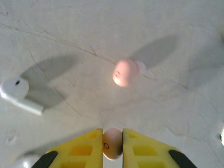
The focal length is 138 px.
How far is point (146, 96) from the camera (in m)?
0.127
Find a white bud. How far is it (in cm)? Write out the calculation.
Position in the image: (19, 92)
Endpoints: (17, 106), (28, 84)
Apparent size = sqrt((28 - 17)**2 + (106 - 84)**2) = 25 px
True size ~ 1.7 cm
Depth = focal length * true size / apparent size = 138 * 1.7 / 25 = 9.4 cm
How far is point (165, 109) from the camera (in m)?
0.137
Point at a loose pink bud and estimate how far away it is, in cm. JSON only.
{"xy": [125, 72], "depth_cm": 10.1}
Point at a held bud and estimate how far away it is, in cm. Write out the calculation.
Position in the image: (112, 146)
Endpoints: (112, 128), (112, 160)
Apparent size = 160 - 128 = 32 px
True size ~ 2.0 cm
Depth = focal length * true size / apparent size = 138 * 2.0 / 32 = 8.6 cm
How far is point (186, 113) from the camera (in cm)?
14.5
